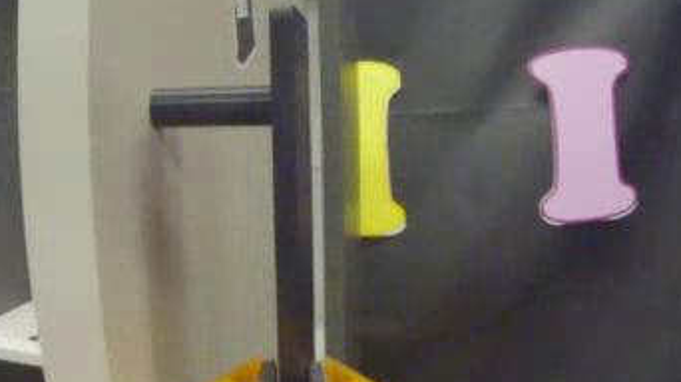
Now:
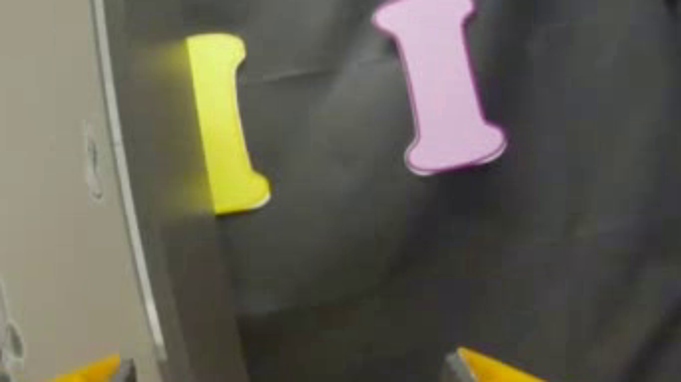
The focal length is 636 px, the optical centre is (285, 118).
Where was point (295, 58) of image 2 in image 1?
[449, 95]
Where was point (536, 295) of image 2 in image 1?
[634, 349]
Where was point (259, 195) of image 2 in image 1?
[396, 224]
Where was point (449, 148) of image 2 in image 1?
[582, 202]
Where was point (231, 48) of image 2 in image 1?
[389, 78]
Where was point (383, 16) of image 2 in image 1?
[538, 66]
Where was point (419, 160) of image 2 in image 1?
[552, 210]
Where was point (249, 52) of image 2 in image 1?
[405, 84]
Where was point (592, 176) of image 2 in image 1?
out of view
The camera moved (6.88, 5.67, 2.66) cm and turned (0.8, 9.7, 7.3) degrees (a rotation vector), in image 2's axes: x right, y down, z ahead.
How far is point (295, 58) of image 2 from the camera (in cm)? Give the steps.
Same point in image 1: (449, 95)
Lens distortion: too large to triangulate
Depth ≈ 98.8 cm
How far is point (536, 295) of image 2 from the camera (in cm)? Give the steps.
Same point in image 1: (634, 349)
Lens distortion: too large to triangulate
Depth ≈ 95.8 cm
